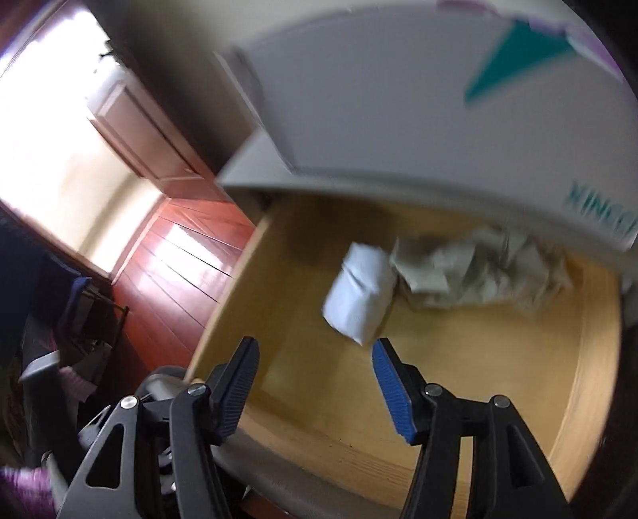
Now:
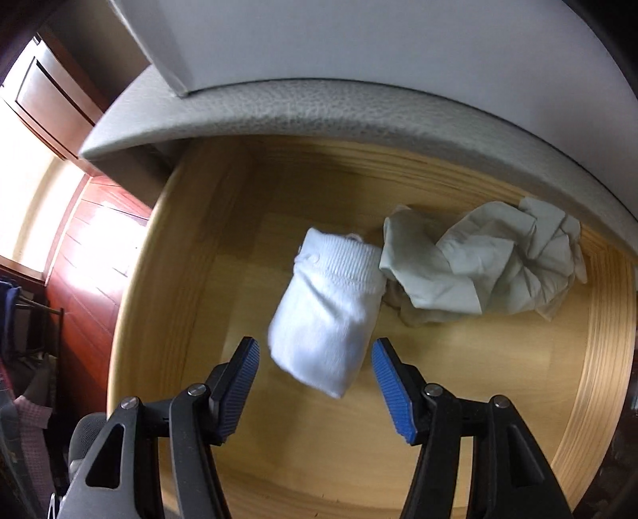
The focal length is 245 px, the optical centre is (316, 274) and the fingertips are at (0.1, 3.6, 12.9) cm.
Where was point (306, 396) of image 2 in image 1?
[342, 351]
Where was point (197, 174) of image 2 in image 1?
[288, 212]
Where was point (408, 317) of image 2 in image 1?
[413, 303]
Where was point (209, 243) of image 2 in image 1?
[291, 255]
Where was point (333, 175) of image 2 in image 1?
[375, 213]
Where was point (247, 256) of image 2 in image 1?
[315, 263]
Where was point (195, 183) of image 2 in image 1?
[287, 217]
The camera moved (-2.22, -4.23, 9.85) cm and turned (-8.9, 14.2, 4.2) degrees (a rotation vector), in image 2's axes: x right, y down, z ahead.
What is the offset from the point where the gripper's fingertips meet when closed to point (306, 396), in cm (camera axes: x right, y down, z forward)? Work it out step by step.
In image 1: (342, 351)
Lens distortion: small
Without the rotation = (342, 351) rotated by (8.9, -14.2, -4.2) degrees = (285, 311)
Disparity in y = 311 - 396 = -85 px
Pixels from centre = 311 - 274 = 37 px
Depth = (focal length * move down - pixels from centre * move ahead) / disparity = (245 * (-4.23) - 37 * 9.85) / (-85) = (-1036.35 - 364.45) / (-85) = -1400.8 / (-85) = 16.5 cm
Right of the camera ~ -0.7 cm
Down from the camera ~ 9.0 cm
Offset = (right, down, depth) - fingertips = (-0.7, 9.0, 16.5) - (0.1, 3.6, 12.9) = (-0.8, 5.4, 3.6) cm
Would the fingertips close on that exact spot? no
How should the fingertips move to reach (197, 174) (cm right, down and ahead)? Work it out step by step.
In image 1: (288, 212)
Lens distortion: too large to triangulate
Depth by eye ~ 14.2 cm
Right of the camera ~ -8.1 cm
Down from the camera ~ -6.7 cm
Offset = (right, down, depth) - fingertips = (-8.1, -6.7, 14.2) - (0.1, 3.6, 12.9) = (-8.2, -10.3, 1.3) cm
Would the fingertips close on that exact spot? no
